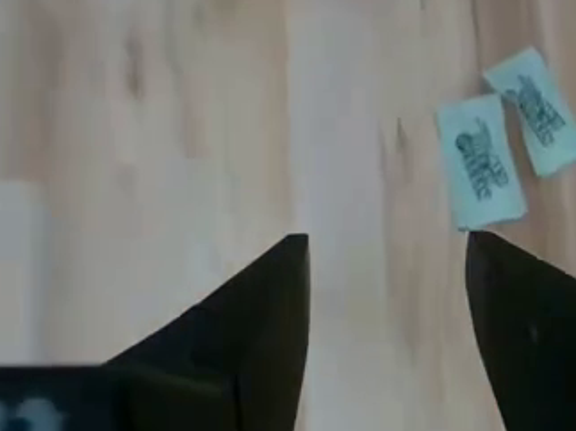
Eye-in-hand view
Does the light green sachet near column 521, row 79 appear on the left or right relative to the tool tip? Going by the photo, right.
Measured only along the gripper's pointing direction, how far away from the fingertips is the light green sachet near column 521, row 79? Approx. 18.5 centimetres.
